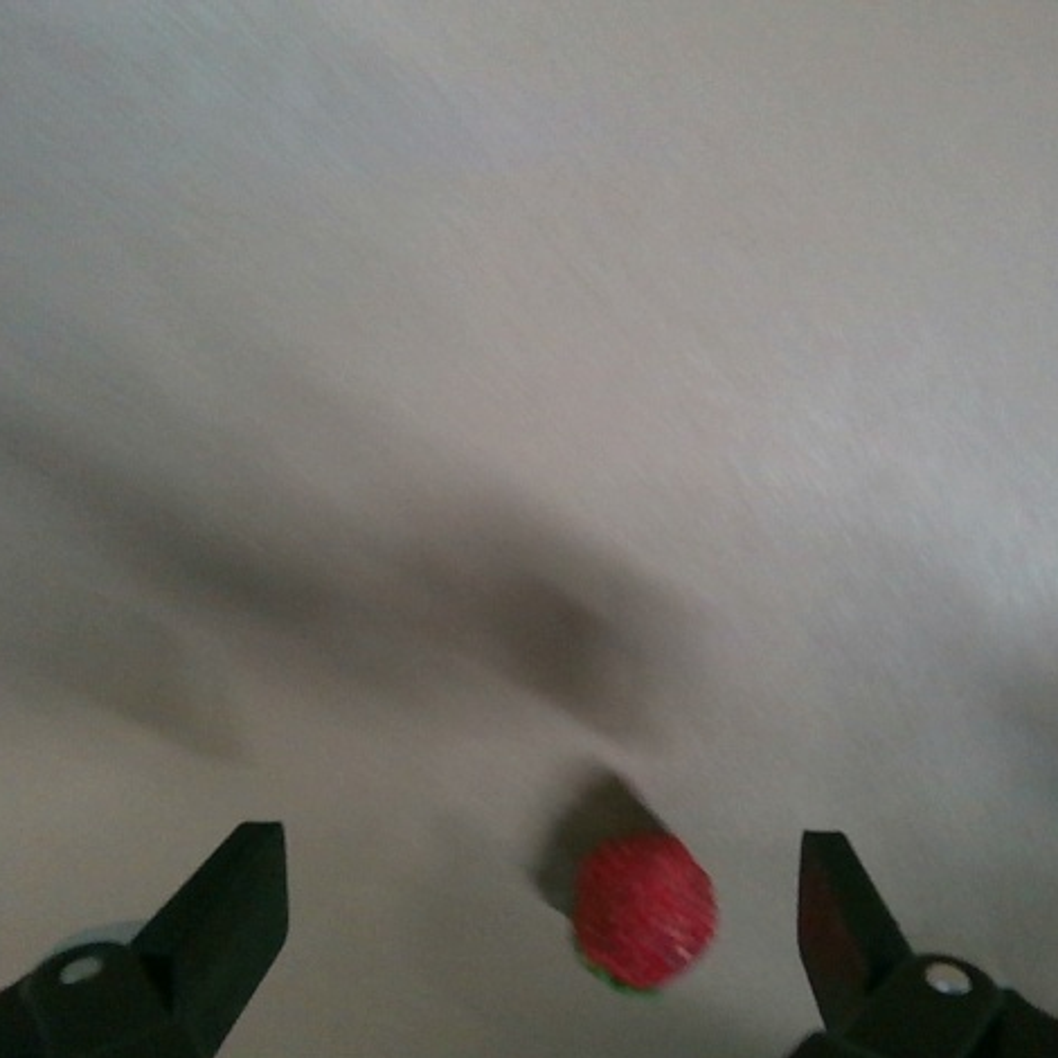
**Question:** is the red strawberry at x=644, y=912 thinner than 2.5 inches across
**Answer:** yes

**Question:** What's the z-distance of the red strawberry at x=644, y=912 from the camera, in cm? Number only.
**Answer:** 18.3

